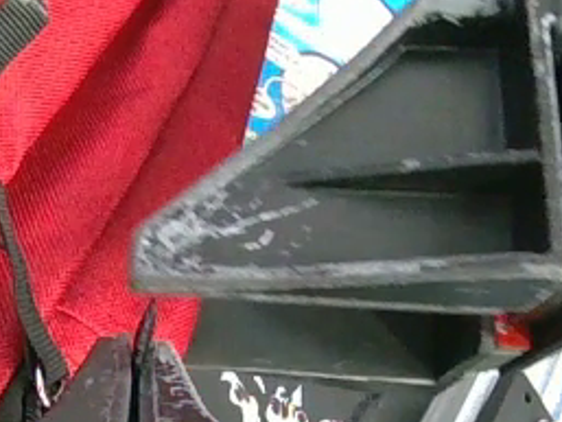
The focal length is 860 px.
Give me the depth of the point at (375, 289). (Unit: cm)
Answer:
16.7
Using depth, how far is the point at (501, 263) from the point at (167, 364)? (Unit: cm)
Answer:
6.6
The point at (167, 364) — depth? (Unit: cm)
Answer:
12.9
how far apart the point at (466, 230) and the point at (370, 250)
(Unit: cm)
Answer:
1.9
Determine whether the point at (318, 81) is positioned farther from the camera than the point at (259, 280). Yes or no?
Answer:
Yes.
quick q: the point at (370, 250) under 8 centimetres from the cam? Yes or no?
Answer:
No.
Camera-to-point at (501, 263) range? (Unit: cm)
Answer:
16.0
